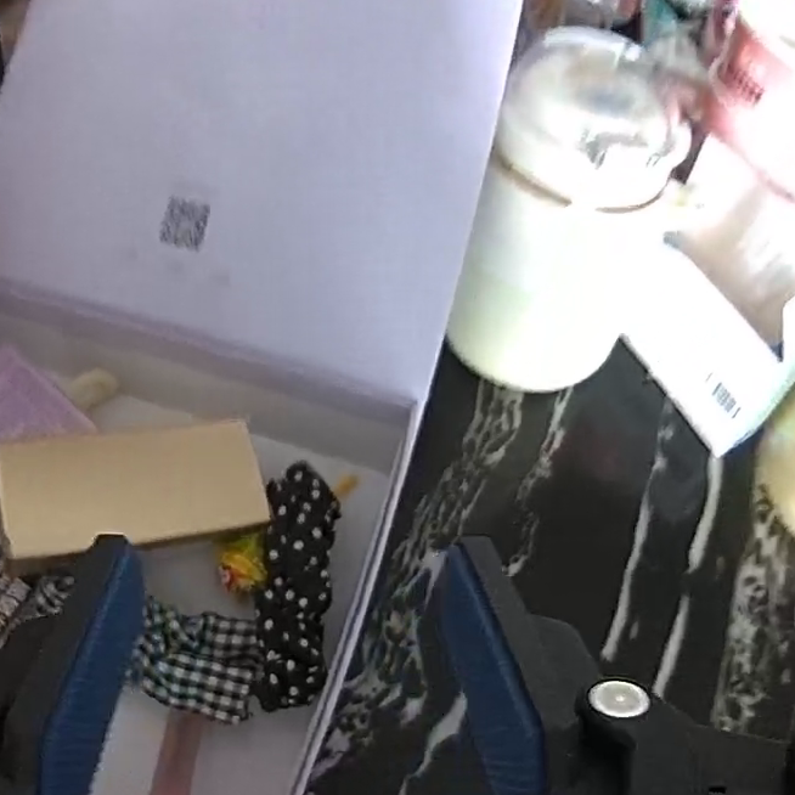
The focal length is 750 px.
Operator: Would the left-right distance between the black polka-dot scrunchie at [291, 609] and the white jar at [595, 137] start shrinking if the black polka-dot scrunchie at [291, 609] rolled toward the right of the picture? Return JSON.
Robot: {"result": "yes"}
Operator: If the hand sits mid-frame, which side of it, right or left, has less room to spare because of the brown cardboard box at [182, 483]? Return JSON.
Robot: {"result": "left"}
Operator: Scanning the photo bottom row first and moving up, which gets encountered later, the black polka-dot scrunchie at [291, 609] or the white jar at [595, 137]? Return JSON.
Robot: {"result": "the white jar"}
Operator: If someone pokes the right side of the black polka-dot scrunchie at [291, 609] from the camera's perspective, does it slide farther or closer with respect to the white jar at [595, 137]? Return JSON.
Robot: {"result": "farther"}
